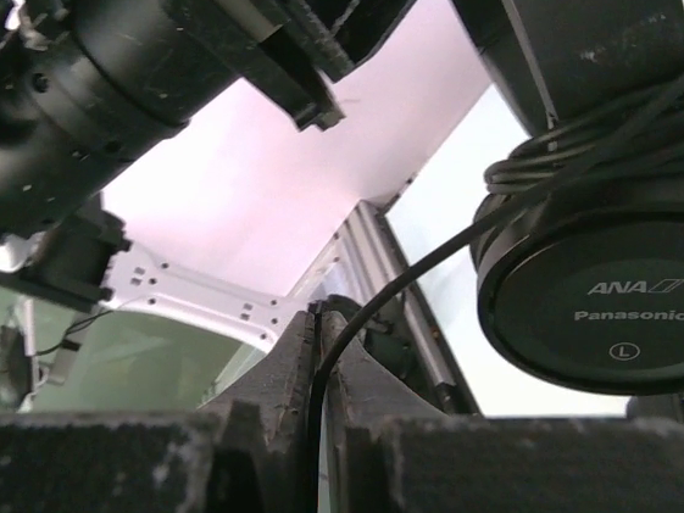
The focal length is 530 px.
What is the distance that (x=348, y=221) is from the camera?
2.788 ft

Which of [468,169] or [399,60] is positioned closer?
[468,169]

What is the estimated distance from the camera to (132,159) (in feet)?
0.600

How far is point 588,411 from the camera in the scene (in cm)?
42.3

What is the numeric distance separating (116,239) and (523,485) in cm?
48.5

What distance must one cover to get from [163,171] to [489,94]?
45.6cm

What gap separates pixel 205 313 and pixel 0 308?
22.20 inches

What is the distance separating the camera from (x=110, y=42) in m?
0.150

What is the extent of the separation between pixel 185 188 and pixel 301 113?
62.8cm

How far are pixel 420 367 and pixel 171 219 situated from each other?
44.3 cm

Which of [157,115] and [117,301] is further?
[117,301]

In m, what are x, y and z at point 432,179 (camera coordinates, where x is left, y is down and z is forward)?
(-0.119, -0.102, 0.706)

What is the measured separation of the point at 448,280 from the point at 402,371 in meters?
0.116

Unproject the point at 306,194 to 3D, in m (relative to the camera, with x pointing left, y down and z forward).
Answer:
(0.056, -0.097, 0.816)

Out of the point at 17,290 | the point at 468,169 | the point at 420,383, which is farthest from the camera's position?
the point at 468,169

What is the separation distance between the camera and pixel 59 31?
154mm

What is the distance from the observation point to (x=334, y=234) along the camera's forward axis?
2.854 ft

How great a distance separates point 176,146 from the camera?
2.379ft

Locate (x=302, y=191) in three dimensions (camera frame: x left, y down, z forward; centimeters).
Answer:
(6.1, -10.0, 81.1)

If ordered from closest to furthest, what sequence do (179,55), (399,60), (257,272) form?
(179,55)
(399,60)
(257,272)

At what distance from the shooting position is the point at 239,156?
75.5 centimetres

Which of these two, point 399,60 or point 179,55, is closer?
point 179,55

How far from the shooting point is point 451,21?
695mm
